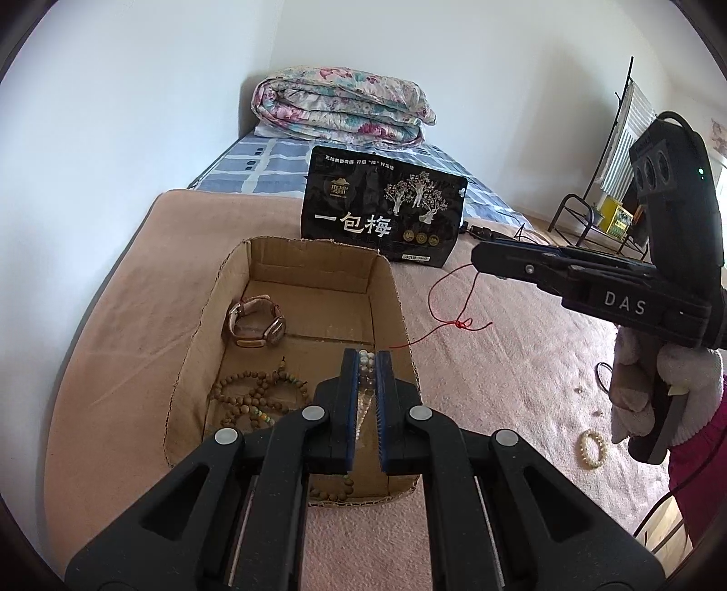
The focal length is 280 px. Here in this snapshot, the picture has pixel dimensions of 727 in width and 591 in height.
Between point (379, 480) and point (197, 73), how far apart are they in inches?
30.60

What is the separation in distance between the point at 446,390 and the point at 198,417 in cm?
24.0

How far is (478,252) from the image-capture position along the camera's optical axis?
153 millimetres

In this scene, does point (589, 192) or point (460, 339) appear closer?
point (460, 339)

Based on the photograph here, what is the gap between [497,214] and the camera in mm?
781

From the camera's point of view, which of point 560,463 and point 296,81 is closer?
point 560,463

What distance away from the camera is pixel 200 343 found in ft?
0.647

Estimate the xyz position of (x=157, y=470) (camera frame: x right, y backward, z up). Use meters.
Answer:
(-0.171, -0.145, -0.152)

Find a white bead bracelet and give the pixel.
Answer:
(592,448)

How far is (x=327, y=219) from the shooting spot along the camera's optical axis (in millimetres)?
382

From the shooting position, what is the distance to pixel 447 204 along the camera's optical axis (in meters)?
0.400

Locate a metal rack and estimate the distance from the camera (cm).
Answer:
(589, 220), 144.5 cm

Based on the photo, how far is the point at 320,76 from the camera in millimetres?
816

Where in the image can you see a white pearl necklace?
[366,364]

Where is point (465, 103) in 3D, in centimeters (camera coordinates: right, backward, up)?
(61.9, -136.8, 112.3)

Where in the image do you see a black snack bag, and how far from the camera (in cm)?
(382, 209), 39.4 cm

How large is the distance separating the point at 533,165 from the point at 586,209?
536 mm

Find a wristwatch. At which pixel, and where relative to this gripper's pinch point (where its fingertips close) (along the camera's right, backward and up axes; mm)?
(257, 323), offset (-114, -151, -4)

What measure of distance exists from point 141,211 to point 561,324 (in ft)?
2.513

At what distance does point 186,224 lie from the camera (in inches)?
15.29

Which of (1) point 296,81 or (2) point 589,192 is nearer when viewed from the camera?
(1) point 296,81

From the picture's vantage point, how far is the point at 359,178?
1.214ft

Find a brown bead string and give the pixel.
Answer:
[259,396]
